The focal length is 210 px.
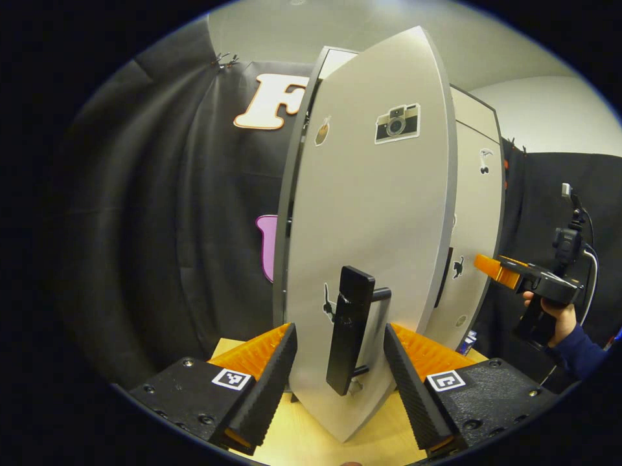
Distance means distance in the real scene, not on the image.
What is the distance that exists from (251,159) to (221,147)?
119mm

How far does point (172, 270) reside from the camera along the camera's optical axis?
1.736ft

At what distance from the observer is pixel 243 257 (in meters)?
0.653

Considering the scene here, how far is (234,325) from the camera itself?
0.680 meters

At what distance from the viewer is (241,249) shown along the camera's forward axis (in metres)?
0.648

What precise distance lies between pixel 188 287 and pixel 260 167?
49.4 cm

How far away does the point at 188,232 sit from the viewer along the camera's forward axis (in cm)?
57.3

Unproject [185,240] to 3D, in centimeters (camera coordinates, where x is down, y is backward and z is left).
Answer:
(2.4, -56.8, 39.7)

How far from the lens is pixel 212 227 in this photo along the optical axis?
621 mm

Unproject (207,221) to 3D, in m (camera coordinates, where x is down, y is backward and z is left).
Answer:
(-0.041, -0.613, 0.340)

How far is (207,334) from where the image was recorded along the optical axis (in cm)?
63.4

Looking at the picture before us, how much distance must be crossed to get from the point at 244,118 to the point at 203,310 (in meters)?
0.758

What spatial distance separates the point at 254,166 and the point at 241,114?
23.5cm

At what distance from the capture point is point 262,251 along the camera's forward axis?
0.658 meters

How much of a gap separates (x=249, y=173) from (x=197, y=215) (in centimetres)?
22.2

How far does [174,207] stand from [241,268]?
1.028 ft

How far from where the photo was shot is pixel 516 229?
663 mm

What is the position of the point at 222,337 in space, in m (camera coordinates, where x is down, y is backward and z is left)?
(0.461, -0.677, 0.372)
